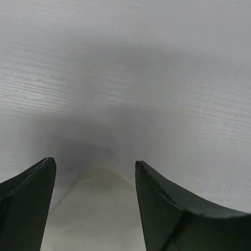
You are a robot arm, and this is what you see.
Operator: What's the sideways correction so the jaws line up with the white shirt at pixel (97, 227) (cm)?
Robot: right: 0.2 centimeters
